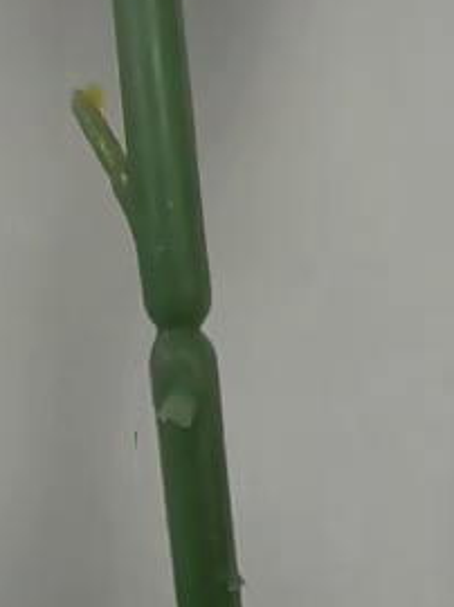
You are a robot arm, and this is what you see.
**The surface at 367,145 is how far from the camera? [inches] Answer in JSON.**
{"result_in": 11}

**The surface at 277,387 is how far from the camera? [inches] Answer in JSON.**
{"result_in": 11}

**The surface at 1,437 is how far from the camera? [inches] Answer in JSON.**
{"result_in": 12}

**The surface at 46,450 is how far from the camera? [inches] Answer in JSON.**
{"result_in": 11}

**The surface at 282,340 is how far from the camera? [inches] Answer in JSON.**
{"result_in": 11}

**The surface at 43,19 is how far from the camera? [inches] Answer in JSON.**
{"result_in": 12}

